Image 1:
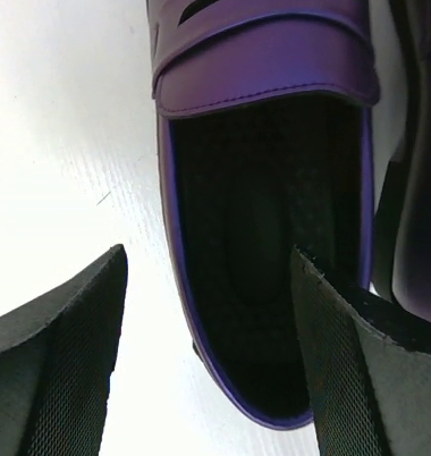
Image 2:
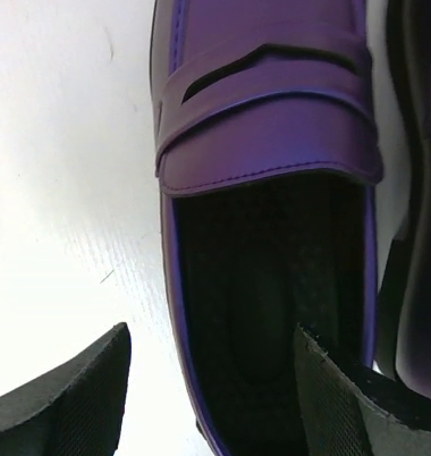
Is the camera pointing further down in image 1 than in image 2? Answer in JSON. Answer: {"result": "yes"}
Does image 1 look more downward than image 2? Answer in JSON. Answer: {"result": "yes"}
